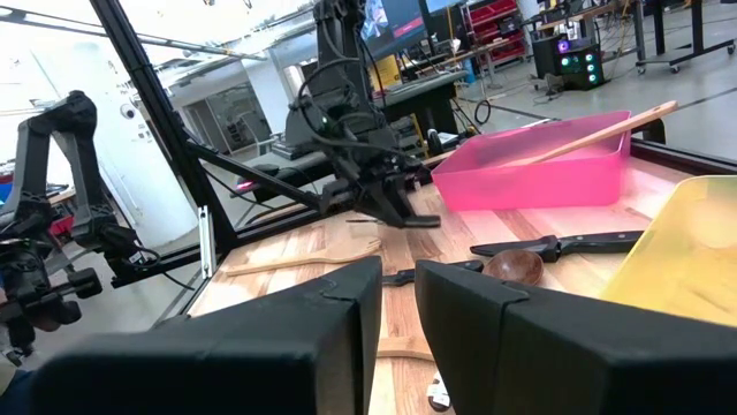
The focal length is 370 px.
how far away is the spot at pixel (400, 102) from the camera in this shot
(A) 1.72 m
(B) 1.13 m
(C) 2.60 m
(B) 1.13 m
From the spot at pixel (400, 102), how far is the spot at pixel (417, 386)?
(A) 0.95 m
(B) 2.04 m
(A) 0.95 m
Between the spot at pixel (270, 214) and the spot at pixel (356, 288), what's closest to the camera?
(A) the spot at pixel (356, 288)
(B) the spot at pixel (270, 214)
(A) the spot at pixel (356, 288)
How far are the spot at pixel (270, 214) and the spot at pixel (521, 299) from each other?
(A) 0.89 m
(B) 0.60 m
(A) 0.89 m
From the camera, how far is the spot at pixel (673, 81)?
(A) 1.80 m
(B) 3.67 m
(B) 3.67 m
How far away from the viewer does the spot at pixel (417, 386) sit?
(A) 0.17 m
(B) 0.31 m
(B) 0.31 m
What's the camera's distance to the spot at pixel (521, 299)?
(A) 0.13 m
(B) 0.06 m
(B) 0.06 m
